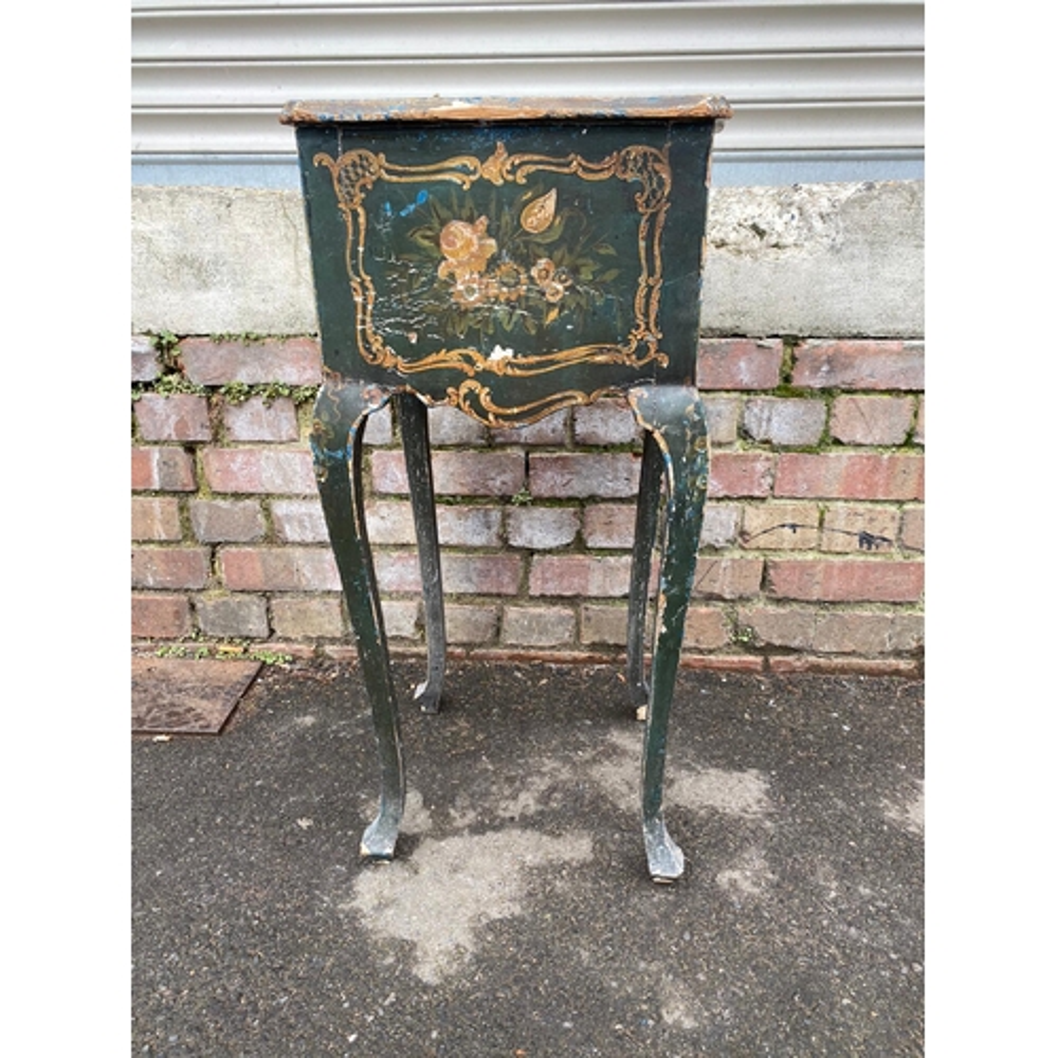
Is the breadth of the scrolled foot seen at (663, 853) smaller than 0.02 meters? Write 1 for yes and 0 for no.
0
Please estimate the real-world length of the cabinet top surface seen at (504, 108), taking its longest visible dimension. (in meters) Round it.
0.4 meters
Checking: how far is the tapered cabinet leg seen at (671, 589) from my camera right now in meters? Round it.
1.2 meters
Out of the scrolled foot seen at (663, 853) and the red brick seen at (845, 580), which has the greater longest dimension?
the red brick
